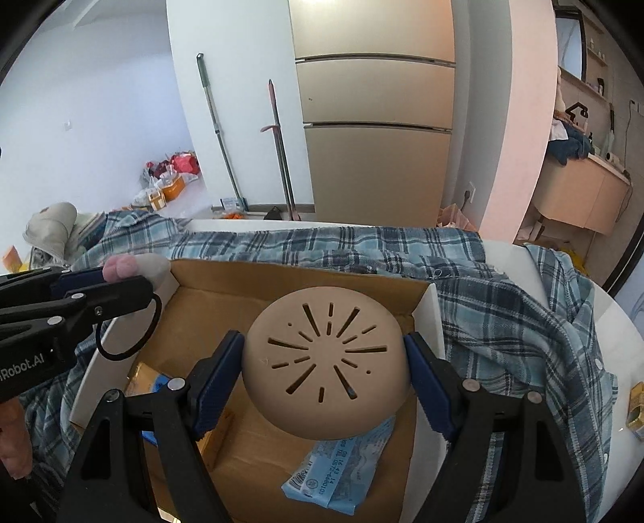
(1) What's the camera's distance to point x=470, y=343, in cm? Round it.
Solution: 16 cm
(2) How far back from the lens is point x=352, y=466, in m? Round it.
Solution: 0.09 m
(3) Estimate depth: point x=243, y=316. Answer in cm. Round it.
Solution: 20 cm
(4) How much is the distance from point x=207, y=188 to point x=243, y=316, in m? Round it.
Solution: 1.75 m
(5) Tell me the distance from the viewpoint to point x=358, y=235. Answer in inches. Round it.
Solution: 11 in
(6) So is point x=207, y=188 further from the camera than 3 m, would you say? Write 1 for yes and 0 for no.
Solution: 0
